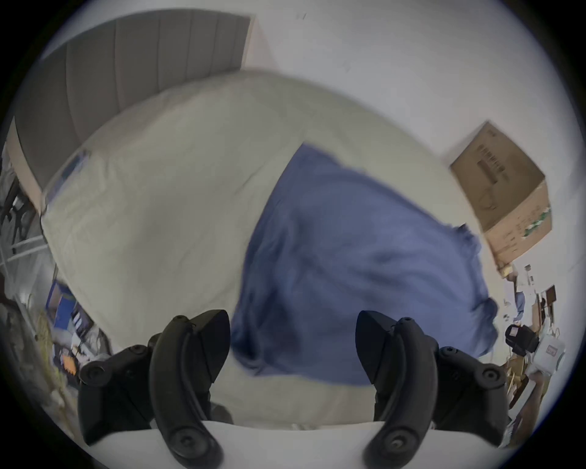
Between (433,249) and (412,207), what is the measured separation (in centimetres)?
9.9

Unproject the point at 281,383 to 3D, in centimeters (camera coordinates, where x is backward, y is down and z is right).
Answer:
(-12.1, 13.7, -1.1)

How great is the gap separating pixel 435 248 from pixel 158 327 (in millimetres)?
444

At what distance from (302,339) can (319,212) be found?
0.153 m

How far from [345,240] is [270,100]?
0.428 meters

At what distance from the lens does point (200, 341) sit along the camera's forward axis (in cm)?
6.7

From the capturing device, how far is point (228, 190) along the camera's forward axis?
0.662ft

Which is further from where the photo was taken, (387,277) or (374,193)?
(374,193)

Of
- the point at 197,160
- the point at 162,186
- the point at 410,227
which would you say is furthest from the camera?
the point at 410,227

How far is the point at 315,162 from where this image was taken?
0.910 ft

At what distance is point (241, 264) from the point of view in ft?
0.541

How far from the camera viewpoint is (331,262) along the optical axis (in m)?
0.194

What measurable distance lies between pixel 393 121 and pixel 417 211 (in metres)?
0.808

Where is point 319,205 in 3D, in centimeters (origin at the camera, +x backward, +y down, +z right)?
(-23.0, -4.1, 3.5)

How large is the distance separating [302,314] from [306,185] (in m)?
0.171

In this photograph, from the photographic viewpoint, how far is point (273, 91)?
436mm

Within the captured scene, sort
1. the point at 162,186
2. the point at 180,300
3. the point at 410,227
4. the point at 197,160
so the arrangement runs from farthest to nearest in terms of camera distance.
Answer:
the point at 410,227
the point at 197,160
the point at 162,186
the point at 180,300

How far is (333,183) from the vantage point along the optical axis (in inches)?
10.32

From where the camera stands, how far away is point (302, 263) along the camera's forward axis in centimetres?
18.2

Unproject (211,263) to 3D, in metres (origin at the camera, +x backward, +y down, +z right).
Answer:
(-0.157, 0.027, -0.080)

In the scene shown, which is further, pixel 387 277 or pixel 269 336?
pixel 387 277

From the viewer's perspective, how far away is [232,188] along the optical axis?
8.09 inches
